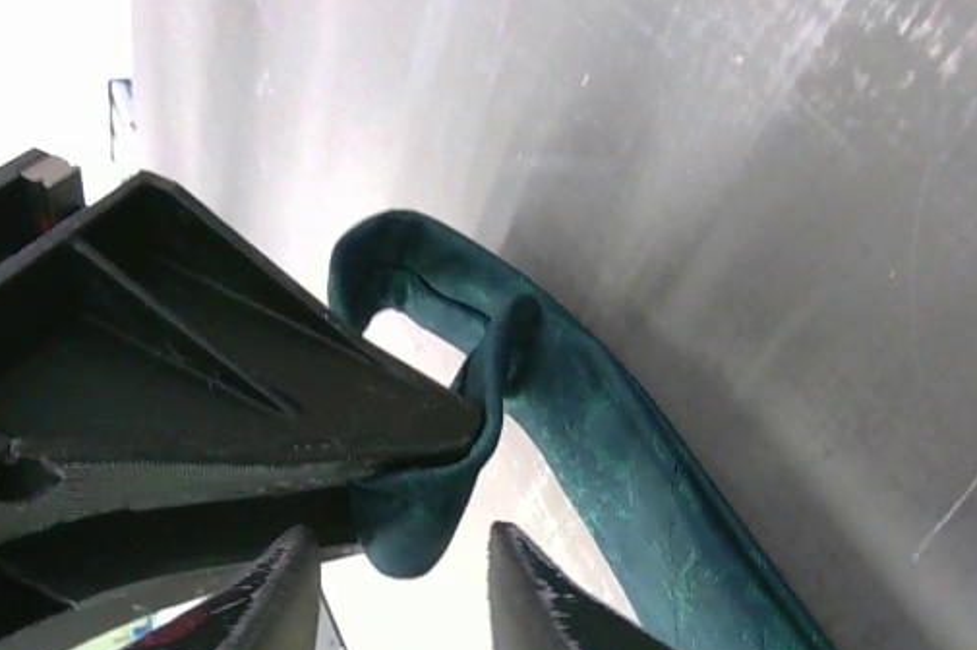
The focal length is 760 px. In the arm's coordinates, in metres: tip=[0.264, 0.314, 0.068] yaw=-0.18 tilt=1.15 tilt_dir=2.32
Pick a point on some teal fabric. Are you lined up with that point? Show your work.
Teal fabric: at (705, 592)
Where the gripper would land if lowered vertically: (406, 538)
Offset right in the picture ≈ 0.036 m
Offset up in the picture ≈ -0.007 m
Picture right, in the arm's axes = (cos(yaw), sin(yaw)) = (cos(-0.18), sin(-0.18)) = (0.984, -0.179)
Picture up, in the arm's axes = (-sin(yaw), cos(yaw)) = (0.179, 0.984)
Move = offset right × picture right + offset up × picture up = 0.036 × (0.984, -0.179) + (-0.007) × (0.179, 0.984) = (0.034, -0.013) m
Goal = tip + move = (0.264, 0.314) + (0.034, -0.013) = (0.298, 0.301) m
Distance to move = √(0.034² + (-0.013)²) = 0.036 m
Lined up (within 0.02 m)? 0.036 ≥ 0.02, so no
